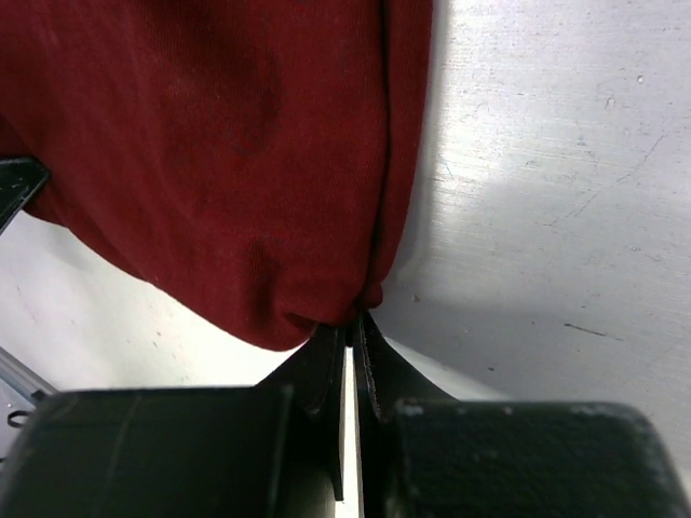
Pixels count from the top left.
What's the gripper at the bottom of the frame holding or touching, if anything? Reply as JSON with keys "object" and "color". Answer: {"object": "cloth", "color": "dark red"}
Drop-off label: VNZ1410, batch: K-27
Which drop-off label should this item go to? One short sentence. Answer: The drop-off label is VNZ1410.
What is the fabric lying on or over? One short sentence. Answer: The fabric is over a scuffed white surface.
Identify the one closer to the camera: pixel [659, 23] or the red cloth located at [216, 162]. Answer: Closer: pixel [659, 23]
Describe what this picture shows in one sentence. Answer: A wrist-camera view of a black two-jaw gripper at the edge of a dark red cloth on a scuffed white surface, with another dark tip touching the cloth at the left.
